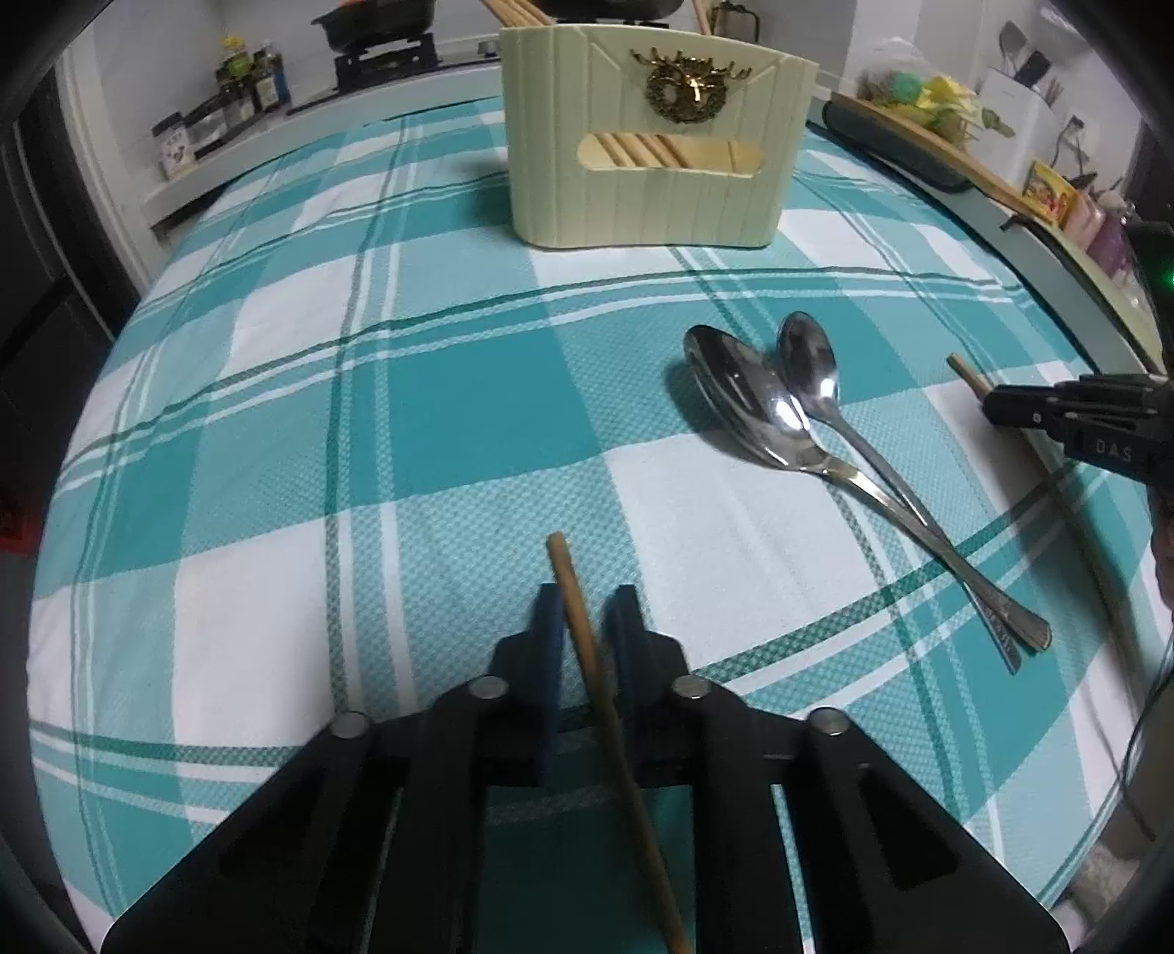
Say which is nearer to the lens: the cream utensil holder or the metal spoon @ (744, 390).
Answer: The metal spoon
